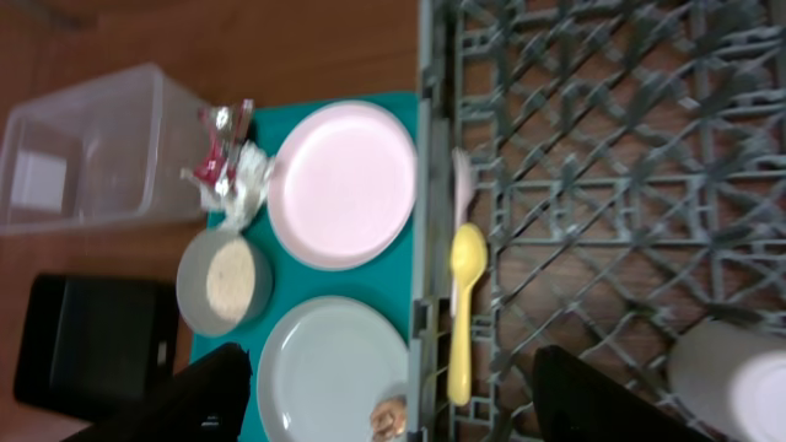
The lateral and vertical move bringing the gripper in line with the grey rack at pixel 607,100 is 19 cm right and 2 cm up.
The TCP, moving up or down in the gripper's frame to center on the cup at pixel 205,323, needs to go 23 cm down.
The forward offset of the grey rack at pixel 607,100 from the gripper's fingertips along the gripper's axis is 29 cm.
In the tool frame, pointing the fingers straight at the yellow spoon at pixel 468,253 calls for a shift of 7 cm right and 10 cm down.
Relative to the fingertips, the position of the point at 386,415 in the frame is lower.
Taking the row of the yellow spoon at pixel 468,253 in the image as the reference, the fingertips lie below it.
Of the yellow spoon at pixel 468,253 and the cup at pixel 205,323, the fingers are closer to the yellow spoon.
